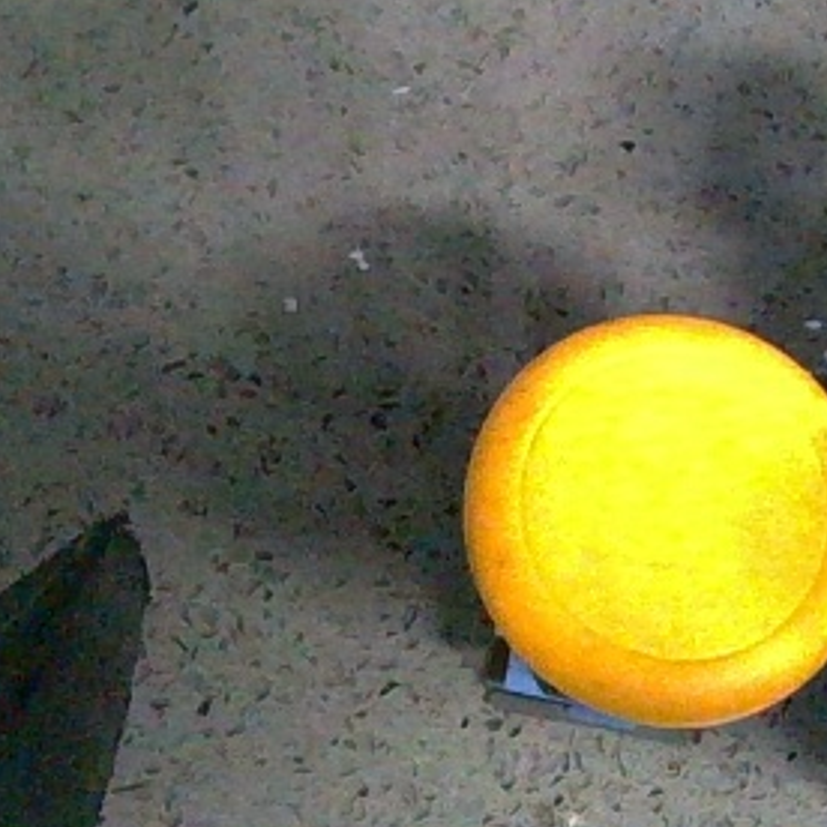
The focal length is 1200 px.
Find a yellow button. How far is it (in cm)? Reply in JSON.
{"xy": [666, 504], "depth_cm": 10.5}
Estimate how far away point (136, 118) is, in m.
0.202
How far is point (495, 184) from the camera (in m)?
0.197
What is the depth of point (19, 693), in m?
0.079
